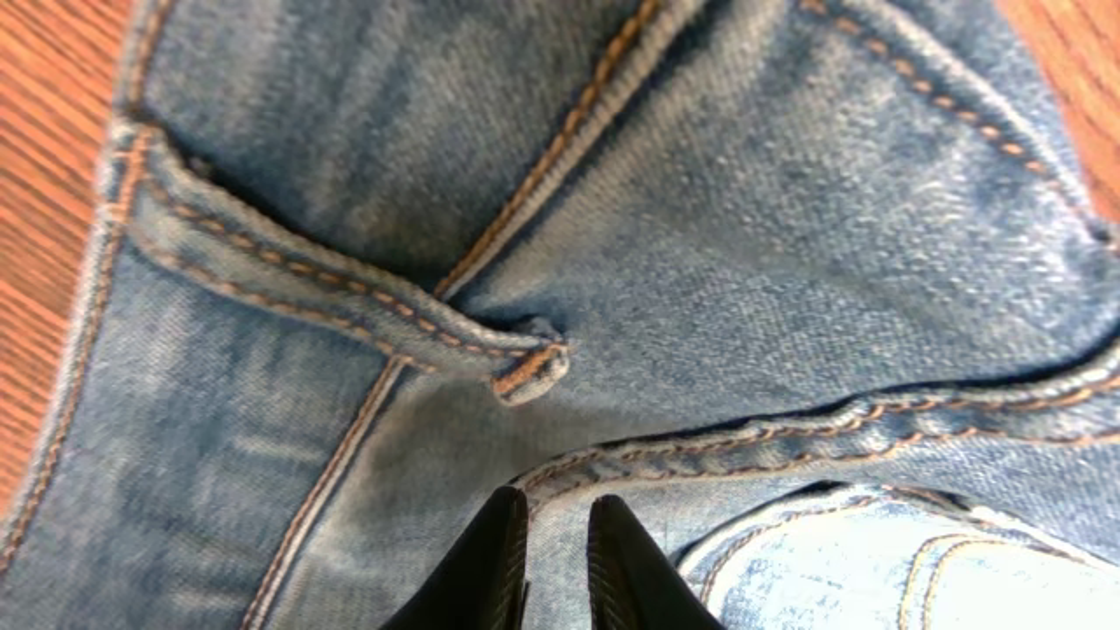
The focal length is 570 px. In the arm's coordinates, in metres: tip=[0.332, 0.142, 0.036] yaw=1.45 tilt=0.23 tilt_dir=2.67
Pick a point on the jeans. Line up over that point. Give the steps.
Jeans: pixel (662, 252)
Where the gripper would land: (544, 416)
Offset right in the image ≈ 0.025 m
Offset up in the image ≈ 0.040 m
Image right, in the arm's axes = (cos(yaw), sin(yaw)) = (cos(1.45), sin(1.45)) = (0.121, 0.993)
Image up, in the arm's axes = (-sin(yaw), cos(yaw)) = (-0.993, 0.121)
Move = offset right × image right + offset up × image up = 0.025 × (0.121, 0.993) + 0.040 × (-0.993, 0.121) = (-0.037, 0.030) m
Target = tip + move = (0.332, 0.142) + (-0.037, 0.030) = (0.295, 0.172) m
Length of the move = √((-0.037)² + 0.030²) = 0.048 m
Lined up before the move (within 0.02 m)? 0.048 ≥ 0.02, so no
